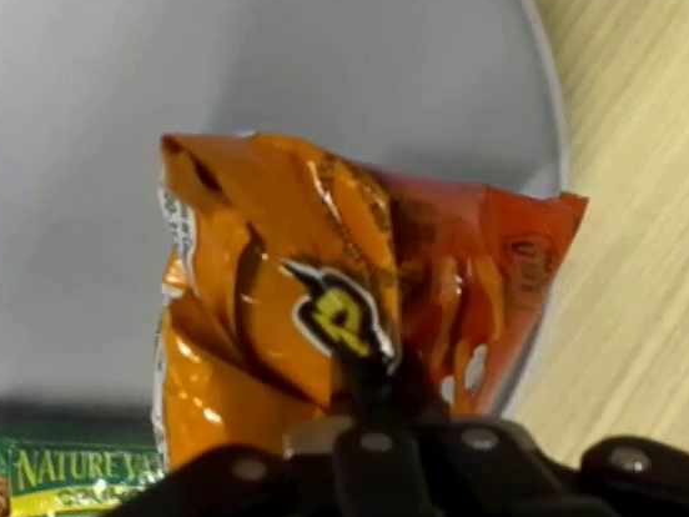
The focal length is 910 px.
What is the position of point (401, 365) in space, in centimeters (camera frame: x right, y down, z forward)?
(0.9, 1.8, 15.7)

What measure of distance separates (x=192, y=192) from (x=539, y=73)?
0.114m

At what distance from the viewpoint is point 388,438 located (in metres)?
0.123

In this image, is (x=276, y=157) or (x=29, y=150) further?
(x=29, y=150)

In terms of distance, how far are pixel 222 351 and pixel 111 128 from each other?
0.384ft

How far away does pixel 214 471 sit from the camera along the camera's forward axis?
0.118 m

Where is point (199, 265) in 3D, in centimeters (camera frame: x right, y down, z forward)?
(-2.6, 0.1, 16.0)

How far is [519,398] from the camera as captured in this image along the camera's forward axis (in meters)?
0.275

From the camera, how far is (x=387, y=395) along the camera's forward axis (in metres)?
0.152

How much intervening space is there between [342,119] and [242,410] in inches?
4.63

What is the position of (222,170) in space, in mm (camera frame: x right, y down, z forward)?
(-22, -16, 163)

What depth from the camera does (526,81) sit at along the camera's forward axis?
0.799 ft

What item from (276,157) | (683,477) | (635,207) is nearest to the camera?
(683,477)

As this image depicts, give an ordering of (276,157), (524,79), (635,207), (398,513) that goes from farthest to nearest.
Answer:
(635,207), (524,79), (276,157), (398,513)

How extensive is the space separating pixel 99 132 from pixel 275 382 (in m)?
0.124

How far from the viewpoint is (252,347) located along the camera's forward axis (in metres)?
0.159

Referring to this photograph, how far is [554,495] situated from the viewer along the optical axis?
11.4 cm

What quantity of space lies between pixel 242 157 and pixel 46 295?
0.414 feet

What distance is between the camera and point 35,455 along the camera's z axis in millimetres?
257

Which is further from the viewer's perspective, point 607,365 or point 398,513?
point 607,365

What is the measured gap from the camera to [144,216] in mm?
260

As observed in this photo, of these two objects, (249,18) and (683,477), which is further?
(249,18)

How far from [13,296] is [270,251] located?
14.2cm
